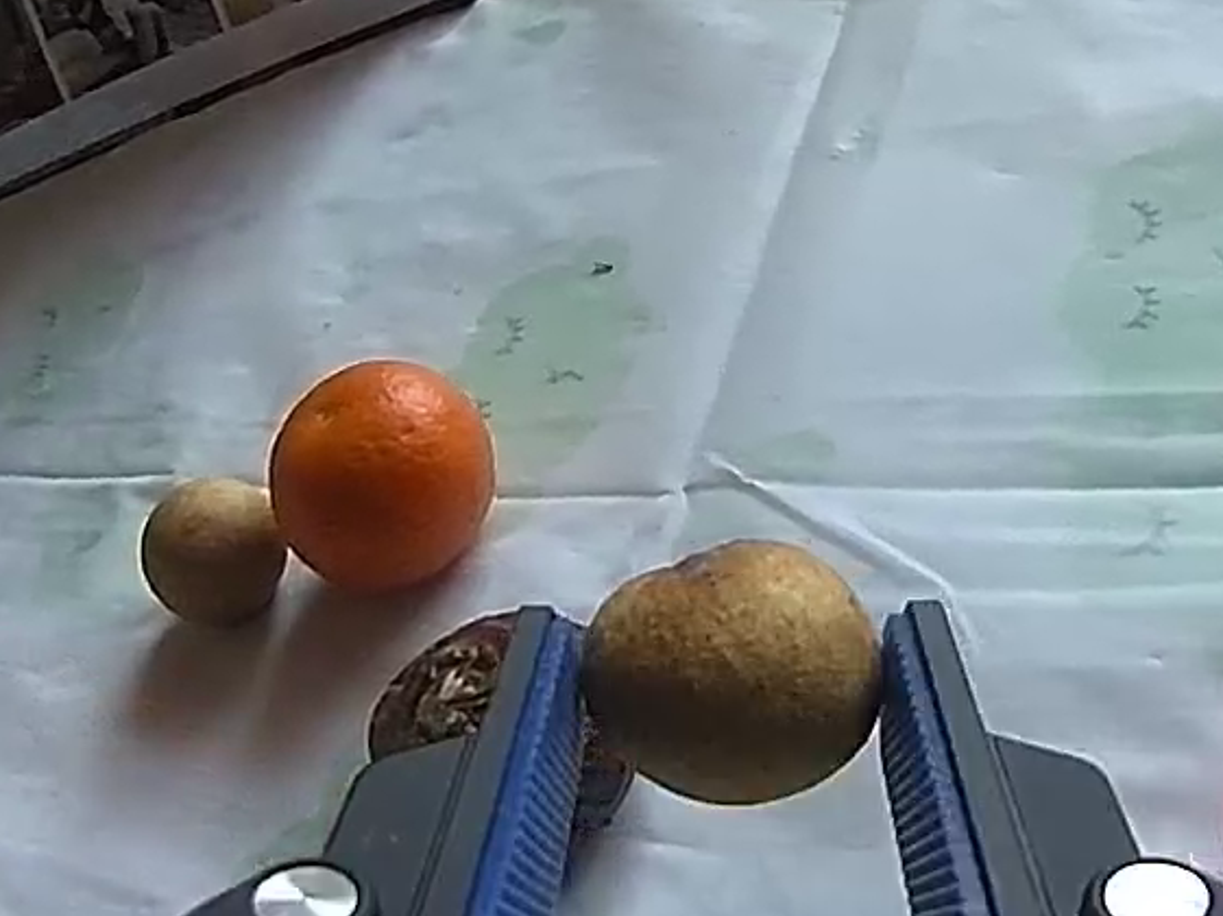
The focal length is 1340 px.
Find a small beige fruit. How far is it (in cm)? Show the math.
Location: (735, 659)
Endpoints: (685, 559), (780, 798)
Size in the image = sqrt((780 - 685)^2 + (798 - 559)^2) = 257 px
Physical size ≈ 2.3 cm
Depth = focal length * physical size / size in the image = 1340 * 2.3 / 257 = 12.0 cm
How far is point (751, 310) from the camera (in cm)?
24.4
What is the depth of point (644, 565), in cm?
20.7
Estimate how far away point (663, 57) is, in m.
0.323
